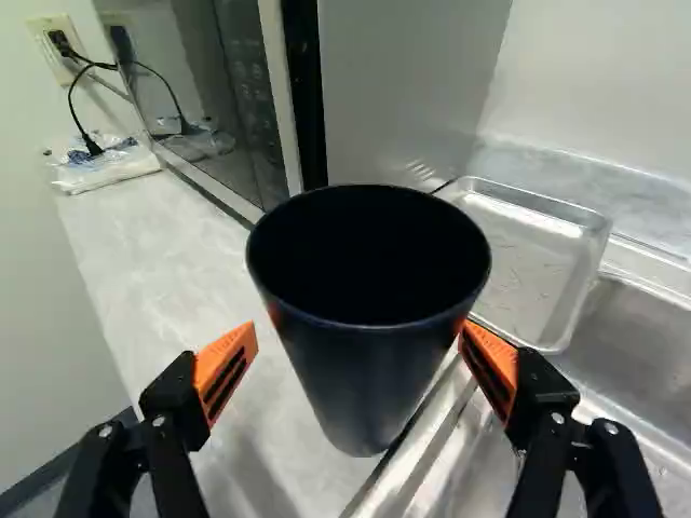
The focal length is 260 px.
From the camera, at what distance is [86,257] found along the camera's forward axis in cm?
33.9

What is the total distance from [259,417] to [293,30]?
27.6cm

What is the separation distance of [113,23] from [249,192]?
30.7 cm

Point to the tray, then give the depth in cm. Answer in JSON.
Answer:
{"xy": [529, 254], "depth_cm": 34.6}

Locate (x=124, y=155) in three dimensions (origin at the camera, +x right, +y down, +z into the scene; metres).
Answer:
(-0.438, -0.221, 0.476)

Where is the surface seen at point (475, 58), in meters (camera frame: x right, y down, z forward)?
(0.153, -0.275, 0.324)

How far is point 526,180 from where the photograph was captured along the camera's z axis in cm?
44.8

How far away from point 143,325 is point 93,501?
0.770 ft

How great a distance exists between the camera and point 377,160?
27.9 centimetres

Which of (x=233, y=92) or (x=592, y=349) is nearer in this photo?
(x=233, y=92)

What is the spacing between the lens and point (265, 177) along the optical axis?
0.862ft

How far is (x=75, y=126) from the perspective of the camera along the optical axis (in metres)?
0.451

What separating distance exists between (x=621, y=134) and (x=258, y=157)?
50.1 centimetres

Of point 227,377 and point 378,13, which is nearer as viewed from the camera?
point 227,377

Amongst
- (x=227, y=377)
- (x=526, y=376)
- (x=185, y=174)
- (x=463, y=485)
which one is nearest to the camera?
(x=526, y=376)

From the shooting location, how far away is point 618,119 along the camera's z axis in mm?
356

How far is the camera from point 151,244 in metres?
0.358

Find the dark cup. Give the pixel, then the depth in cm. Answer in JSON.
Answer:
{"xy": [362, 383], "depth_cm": 8.6}

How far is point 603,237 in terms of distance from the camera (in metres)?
0.356
